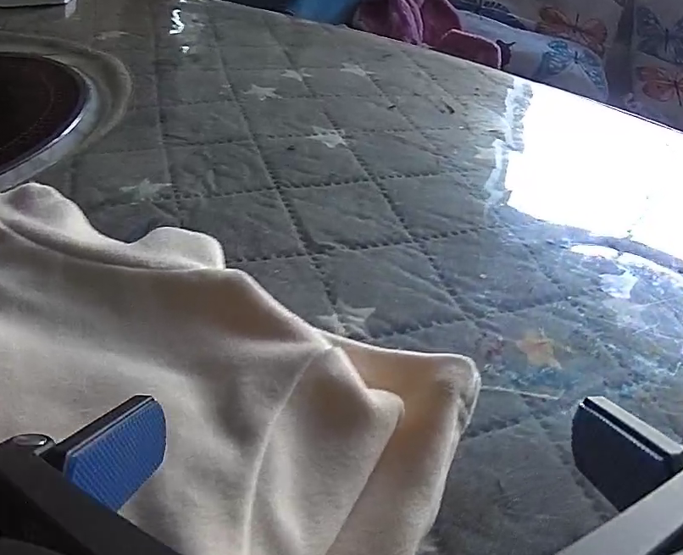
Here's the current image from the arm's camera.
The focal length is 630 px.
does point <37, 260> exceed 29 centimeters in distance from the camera No
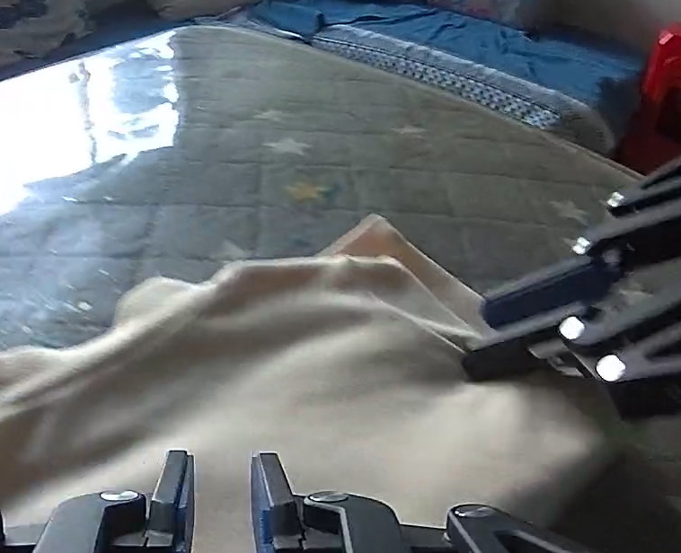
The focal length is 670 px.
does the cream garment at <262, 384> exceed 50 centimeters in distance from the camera No
